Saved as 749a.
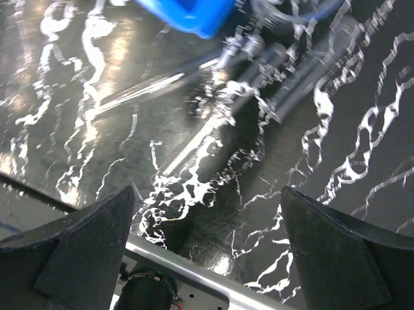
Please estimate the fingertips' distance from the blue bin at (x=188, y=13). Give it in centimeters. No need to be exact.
10
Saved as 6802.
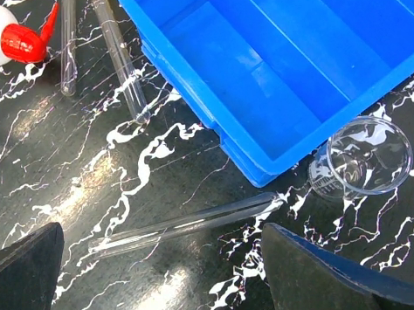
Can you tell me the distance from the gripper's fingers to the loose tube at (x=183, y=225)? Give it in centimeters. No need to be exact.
17
